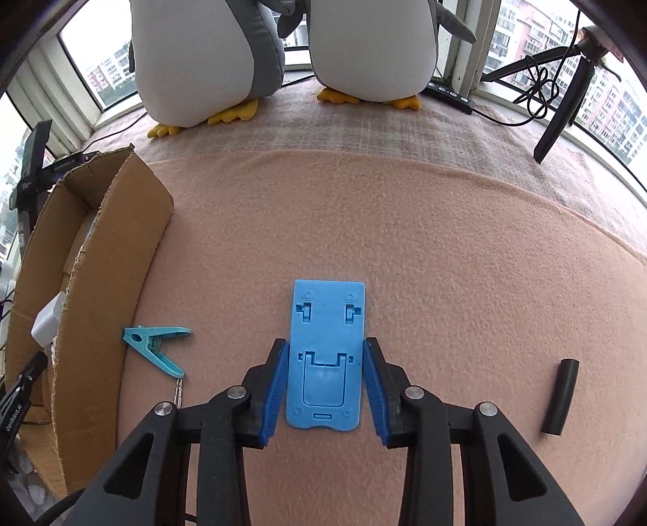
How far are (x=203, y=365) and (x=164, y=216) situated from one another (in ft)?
0.37

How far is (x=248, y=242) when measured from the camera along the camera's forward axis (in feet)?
0.50

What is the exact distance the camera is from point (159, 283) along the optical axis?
14.7 centimetres

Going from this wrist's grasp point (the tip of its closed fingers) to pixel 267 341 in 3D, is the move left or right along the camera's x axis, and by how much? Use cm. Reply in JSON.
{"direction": "left", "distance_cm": 3.2}

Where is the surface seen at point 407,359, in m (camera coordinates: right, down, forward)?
(0.044, 0.042, 0.123)

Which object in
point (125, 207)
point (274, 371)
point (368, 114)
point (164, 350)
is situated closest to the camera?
point (274, 371)

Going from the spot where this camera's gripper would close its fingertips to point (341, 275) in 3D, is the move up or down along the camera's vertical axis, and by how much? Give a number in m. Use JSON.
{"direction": "up", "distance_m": 0.040}

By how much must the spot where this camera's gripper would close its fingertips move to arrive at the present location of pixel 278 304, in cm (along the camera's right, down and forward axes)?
(-2.7, -2.4, 0.8)

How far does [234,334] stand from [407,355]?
0.315 feet

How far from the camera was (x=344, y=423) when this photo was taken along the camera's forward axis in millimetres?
110

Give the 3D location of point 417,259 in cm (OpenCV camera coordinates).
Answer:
(5.5, -1.2, 14.1)

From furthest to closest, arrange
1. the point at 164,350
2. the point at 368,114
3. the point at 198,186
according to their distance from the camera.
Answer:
the point at 368,114, the point at 198,186, the point at 164,350

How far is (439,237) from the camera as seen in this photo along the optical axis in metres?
0.14

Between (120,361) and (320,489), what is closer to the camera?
(320,489)

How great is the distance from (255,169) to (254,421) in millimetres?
171

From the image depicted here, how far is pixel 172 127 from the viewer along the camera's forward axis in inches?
8.17

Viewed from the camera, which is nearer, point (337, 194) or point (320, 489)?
point (320, 489)

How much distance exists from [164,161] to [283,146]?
5.05 inches

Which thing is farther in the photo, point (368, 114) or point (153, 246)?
point (368, 114)

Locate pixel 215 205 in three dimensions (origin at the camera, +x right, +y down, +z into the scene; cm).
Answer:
(-8.0, -5.5, 16.5)

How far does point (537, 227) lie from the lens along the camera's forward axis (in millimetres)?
144

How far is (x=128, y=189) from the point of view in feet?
0.36

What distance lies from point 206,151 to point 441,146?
0.698 ft

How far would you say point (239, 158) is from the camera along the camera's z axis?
0.18 metres

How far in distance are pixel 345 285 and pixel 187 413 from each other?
94mm

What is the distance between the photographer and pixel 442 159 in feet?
0.56

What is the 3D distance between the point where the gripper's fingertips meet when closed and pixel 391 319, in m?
0.04
